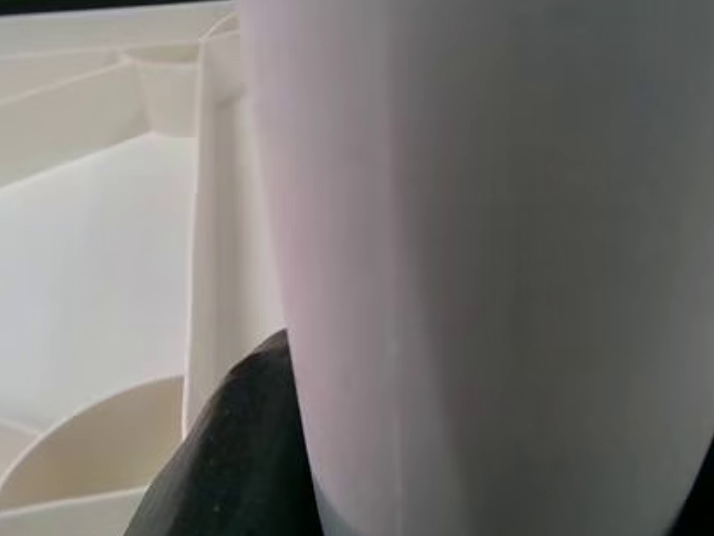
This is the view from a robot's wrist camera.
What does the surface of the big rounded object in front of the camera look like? It's smooth and plain, with a faint lengthwise line running down it.
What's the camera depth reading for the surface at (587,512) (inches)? The depth is 2.1in.
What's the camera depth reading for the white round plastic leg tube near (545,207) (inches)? About 1.9in from the camera.
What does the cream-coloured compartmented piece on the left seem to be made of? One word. Plastic
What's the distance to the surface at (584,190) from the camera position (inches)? Roughly 1.9in from the viewpoint.
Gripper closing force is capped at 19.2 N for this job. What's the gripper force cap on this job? The closing force is capped at 19.2 N.
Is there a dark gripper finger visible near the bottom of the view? Yes, there is.
